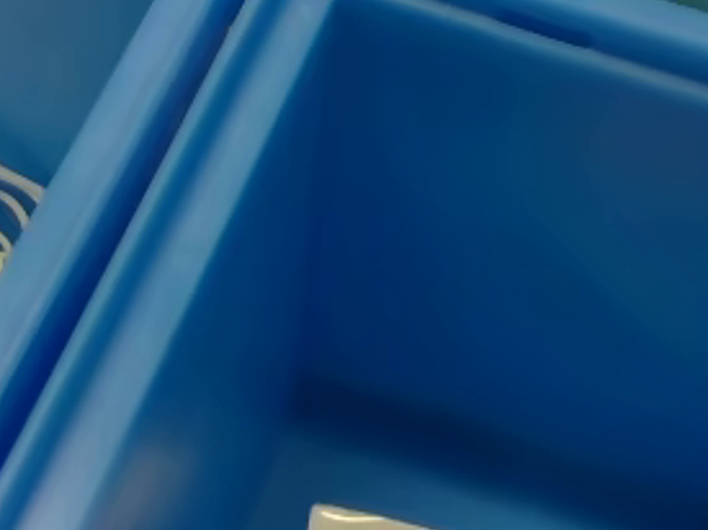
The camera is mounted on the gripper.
Kindly provide the distance between point (650, 510) and point (335, 361).
(A) 157 mm (B) 336 mm (C) 74 mm
(C) 74 mm

Relative to the camera, is point (335, 361) nearer than point (454, 73)?
(A) Yes (B) No
(B) No

what depth is point (686, 508) at
(A) 486 mm (B) 333 mm
(B) 333 mm

Point (348, 209) is how far from the camera?
(A) 585 mm (B) 293 mm
(B) 293 mm

Out of point (127, 243) and point (650, 510), which is closer in?
(A) point (127, 243) (B) point (650, 510)
(A) point (127, 243)

Estimate the distance that separates point (454, 73) and point (127, 243).
(A) 67 mm (B) 136 mm
(A) 67 mm

